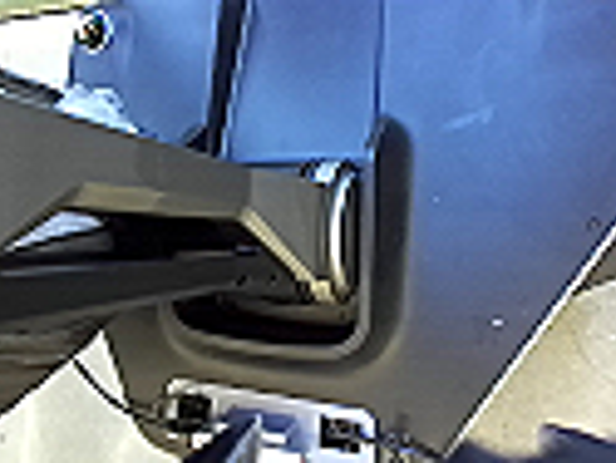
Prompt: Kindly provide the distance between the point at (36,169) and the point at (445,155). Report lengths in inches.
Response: 12.9

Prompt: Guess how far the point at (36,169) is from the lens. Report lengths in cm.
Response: 17.0

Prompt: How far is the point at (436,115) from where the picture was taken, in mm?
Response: 410

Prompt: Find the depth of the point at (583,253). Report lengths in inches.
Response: 13.9

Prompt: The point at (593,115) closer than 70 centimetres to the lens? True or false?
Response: True

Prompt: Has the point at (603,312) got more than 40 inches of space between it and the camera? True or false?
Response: False

